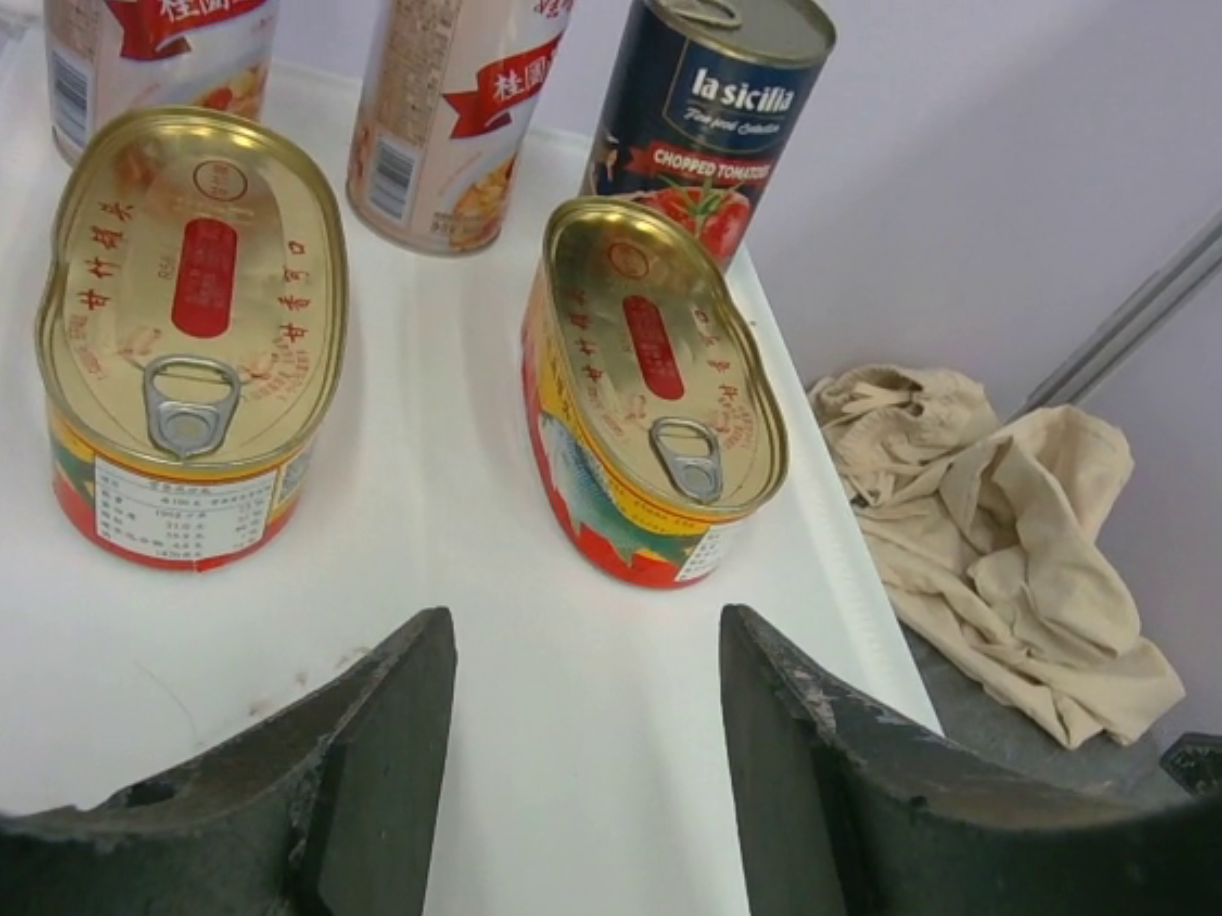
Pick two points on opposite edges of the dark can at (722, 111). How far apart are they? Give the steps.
True size ≈ 6.9 cm
Endpoints: (617, 60), (787, 142)
Size in the image = √((787 − 617)² + (142 − 60)²) = 189 px
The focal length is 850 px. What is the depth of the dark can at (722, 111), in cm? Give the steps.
Distance from the camera = focal length × true size / size in the image = 850 × 6.9 / 189 = 31.0 cm
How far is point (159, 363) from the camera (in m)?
0.201
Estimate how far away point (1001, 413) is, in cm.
93.9
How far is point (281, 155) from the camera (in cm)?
26.4
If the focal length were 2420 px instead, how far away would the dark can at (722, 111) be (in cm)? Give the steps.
Distance from the camera = focal length × true size / size in the image = 2420 × 6.9 / 189 = 88.3 cm
